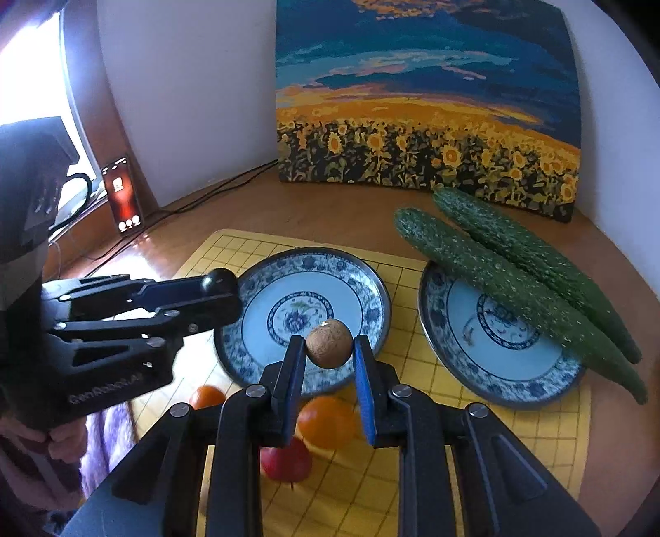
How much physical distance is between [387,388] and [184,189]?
54.7 cm

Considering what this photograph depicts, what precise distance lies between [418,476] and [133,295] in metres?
0.17

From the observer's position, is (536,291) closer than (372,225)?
Yes

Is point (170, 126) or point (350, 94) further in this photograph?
point (170, 126)

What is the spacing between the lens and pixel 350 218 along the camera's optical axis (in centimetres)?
30.8

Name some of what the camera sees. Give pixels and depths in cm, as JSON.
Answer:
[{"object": "red fruit", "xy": [287, 461], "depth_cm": 11.4}, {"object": "dark fruit", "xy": [219, 282], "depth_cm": 14.5}, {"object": "small brown round fruit", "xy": [329, 343], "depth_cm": 10.9}, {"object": "sunflower painting", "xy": [425, 116], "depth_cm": 27.8}, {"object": "lit phone", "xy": [123, 194], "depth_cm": 36.1}]

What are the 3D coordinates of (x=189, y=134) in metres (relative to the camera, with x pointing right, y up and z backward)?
(-0.275, 0.278, -0.383)

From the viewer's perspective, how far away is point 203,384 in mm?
178

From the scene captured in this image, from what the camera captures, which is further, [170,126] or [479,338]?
[170,126]

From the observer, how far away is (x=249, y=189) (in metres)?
0.42

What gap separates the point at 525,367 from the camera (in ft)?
0.47

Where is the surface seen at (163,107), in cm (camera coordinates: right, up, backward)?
(-31.6, 32.1, -32.2)

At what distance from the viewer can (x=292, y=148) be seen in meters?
0.37

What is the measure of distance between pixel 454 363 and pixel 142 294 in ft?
0.68

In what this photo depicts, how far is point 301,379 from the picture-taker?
3.75 inches

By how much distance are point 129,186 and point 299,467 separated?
534 millimetres

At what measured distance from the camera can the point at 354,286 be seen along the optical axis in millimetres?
220

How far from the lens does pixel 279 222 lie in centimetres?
32.5
